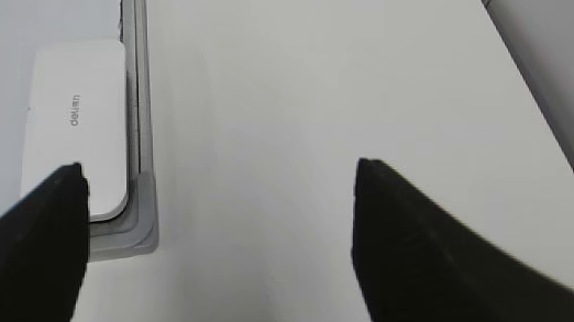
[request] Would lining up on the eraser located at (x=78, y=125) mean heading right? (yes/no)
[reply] no
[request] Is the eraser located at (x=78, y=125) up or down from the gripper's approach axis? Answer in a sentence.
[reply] Shift down.
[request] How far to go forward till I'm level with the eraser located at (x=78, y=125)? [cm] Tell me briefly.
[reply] 19.3 cm or so.
